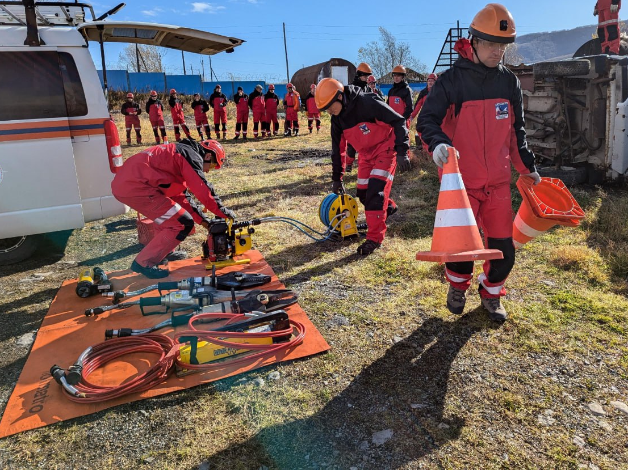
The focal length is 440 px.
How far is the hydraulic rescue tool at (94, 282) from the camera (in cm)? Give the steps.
Edges: (75, 288), (112, 288)
True size across the line of sight ≈ 34.9 cm
Apparent size = 112 - 75 = 37 px
Distance from the camera = focal length * true size / apparent size = 440 * 34.9 / 37 = 415.0 cm
